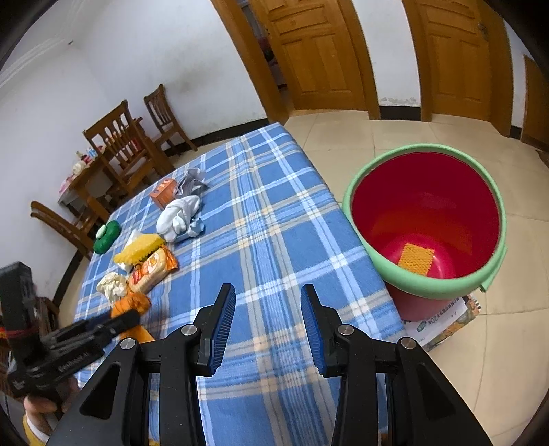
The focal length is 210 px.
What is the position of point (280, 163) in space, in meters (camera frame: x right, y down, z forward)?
(0.017, -0.113, 0.323)

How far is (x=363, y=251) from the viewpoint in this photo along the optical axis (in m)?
0.179

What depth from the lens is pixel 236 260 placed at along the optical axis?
0.748ft

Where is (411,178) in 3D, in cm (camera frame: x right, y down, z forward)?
(25.1, -9.9, 30.7)

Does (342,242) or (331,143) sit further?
(331,143)

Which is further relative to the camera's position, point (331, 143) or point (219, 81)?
point (219, 81)

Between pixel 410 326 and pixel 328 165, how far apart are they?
1.053 metres

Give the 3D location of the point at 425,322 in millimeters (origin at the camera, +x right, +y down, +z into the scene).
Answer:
(309, 174, 311)

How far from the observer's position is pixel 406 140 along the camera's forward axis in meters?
1.097

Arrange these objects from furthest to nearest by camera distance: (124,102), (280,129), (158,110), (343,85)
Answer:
(158,110), (343,85), (124,102), (280,129)

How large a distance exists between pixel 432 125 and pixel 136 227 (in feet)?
6.200

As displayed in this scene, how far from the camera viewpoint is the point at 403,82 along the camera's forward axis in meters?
1.014

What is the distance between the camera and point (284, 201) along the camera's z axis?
26.0cm

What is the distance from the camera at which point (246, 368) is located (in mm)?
149

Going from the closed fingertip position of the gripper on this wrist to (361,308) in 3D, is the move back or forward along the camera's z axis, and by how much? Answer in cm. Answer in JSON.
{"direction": "forward", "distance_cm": 1.9}

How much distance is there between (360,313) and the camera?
14.6cm

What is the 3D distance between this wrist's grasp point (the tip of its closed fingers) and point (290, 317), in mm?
52

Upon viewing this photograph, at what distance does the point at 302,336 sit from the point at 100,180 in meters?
2.701

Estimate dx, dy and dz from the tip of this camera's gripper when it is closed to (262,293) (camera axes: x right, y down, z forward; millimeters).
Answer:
(-8, 18, 62)

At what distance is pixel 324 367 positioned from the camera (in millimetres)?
64

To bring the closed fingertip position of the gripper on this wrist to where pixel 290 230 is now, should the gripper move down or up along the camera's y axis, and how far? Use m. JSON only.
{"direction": "up", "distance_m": 0.041}

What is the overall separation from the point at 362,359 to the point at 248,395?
0.123 meters

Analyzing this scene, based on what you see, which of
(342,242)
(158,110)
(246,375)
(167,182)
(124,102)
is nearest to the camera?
(246,375)

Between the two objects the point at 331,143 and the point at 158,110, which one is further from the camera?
the point at 158,110

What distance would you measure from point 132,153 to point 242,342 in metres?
1.614

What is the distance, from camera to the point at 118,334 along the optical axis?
149 mm

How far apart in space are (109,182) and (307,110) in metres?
2.476
